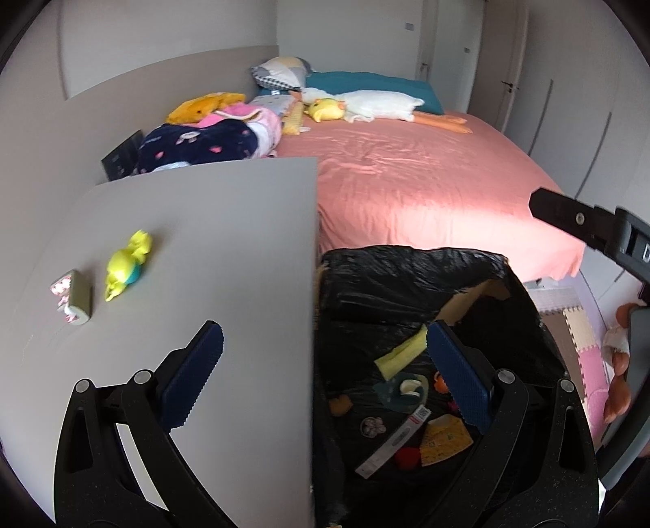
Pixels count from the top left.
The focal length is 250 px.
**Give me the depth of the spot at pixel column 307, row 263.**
Roughly 0.22 m

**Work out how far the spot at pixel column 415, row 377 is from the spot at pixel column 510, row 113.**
Roughly 2.82 m

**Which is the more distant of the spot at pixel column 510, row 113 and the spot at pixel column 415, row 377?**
The spot at pixel column 510, row 113

